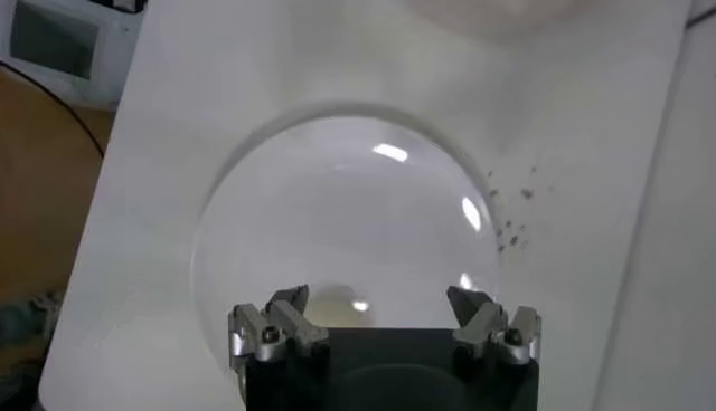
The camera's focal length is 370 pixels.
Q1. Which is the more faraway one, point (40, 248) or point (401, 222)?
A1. point (40, 248)

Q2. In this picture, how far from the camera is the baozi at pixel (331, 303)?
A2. about 39.6 centimetres

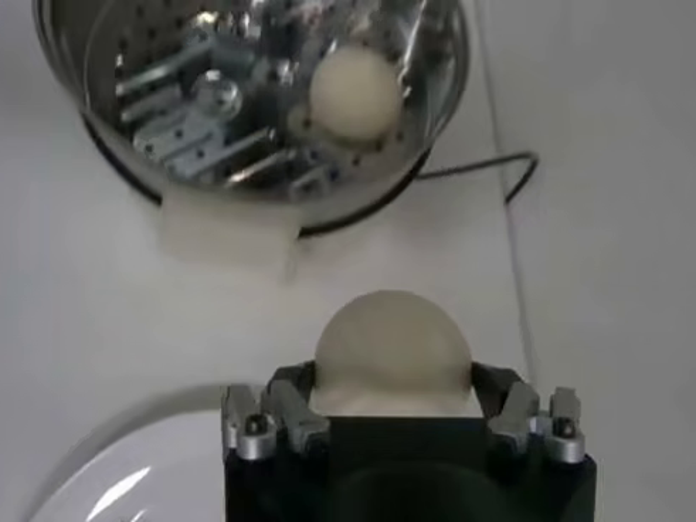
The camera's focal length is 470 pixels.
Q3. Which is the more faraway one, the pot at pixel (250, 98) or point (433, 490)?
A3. the pot at pixel (250, 98)

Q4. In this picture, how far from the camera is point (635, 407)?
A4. about 45.1 centimetres

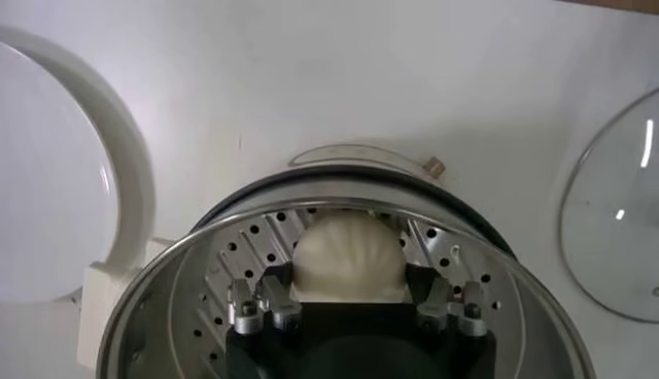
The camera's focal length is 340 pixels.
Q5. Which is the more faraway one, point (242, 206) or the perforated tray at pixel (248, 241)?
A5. the perforated tray at pixel (248, 241)

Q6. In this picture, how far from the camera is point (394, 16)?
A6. about 33.6 centimetres

